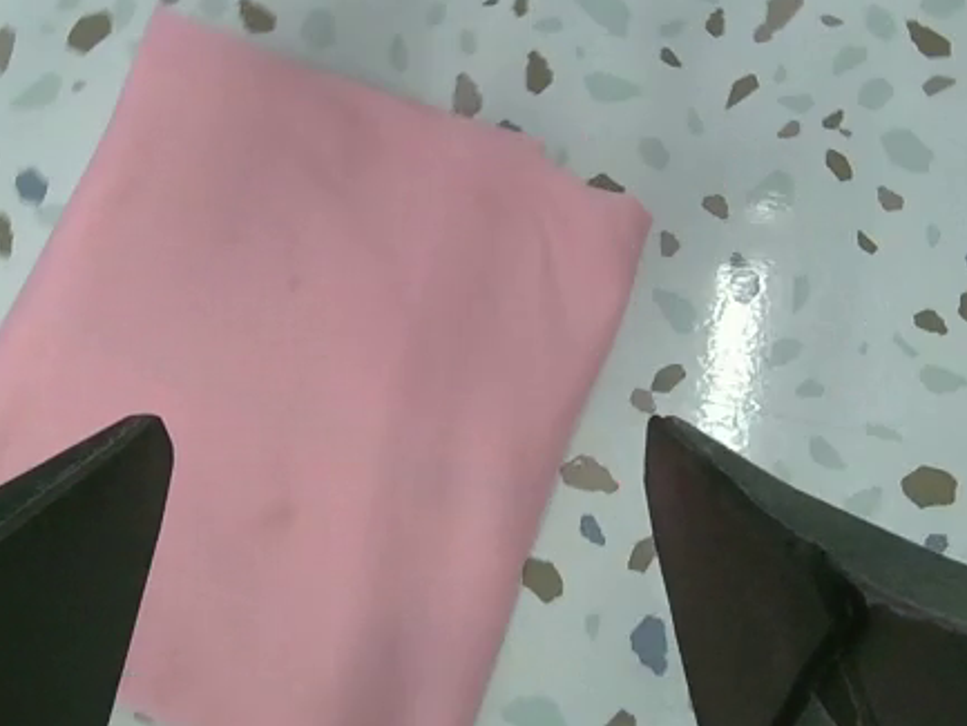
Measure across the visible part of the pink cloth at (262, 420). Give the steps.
Physical size ≈ 24.2 cm
Opposite edges: (148, 714), (390, 96)
Apparent size = √((390 − 148)² + (714 − 96)²) = 664 px
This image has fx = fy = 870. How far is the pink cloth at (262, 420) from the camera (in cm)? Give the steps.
Distance from the camera = focal length × physical size / apparent size = 870 × 24.2 / 664 = 31.7 cm
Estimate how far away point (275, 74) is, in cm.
35.5
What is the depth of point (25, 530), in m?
0.096
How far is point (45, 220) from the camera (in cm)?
34.2
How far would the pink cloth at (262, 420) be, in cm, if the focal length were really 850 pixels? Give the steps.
Distance from the camera = focal length × physical size / apparent size = 850 × 24.2 / 664 = 31.0 cm
